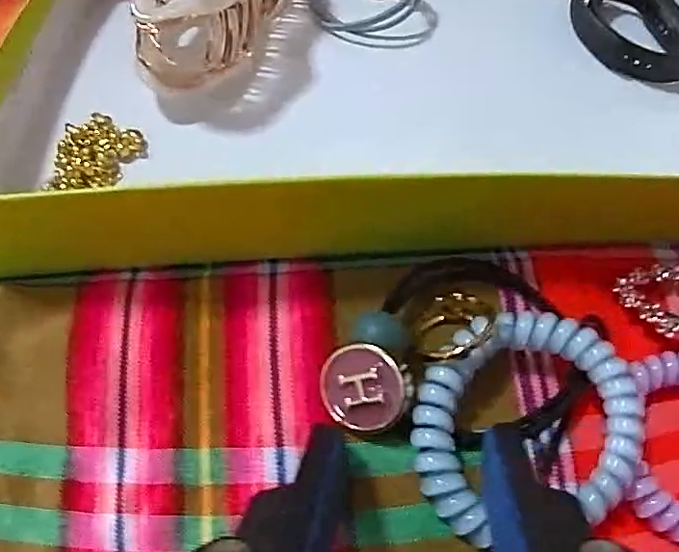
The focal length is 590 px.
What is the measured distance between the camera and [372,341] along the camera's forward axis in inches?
5.12

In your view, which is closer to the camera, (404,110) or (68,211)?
(68,211)

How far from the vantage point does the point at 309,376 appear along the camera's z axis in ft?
0.447

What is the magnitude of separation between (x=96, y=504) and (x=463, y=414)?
0.284ft

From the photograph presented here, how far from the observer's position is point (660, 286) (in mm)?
148

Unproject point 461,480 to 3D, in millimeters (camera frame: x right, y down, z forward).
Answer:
(25, 43, 118)

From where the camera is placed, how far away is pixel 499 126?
0.181 meters

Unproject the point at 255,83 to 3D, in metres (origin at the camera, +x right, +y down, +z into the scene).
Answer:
(-0.029, -0.064, 0.188)

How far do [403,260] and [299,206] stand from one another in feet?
0.112

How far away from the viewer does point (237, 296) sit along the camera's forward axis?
0.146 m

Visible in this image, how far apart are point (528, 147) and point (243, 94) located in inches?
3.65

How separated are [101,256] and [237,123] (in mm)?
62

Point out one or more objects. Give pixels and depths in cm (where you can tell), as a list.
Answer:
- blue coil tie [450,456]
- tray [382,205]: 13.3 cm

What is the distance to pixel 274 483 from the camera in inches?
4.85

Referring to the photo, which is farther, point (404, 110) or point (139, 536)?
point (404, 110)

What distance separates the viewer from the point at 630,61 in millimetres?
195

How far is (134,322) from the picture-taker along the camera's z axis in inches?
5.55

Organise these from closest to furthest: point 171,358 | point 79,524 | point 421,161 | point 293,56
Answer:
point 79,524 → point 171,358 → point 421,161 → point 293,56
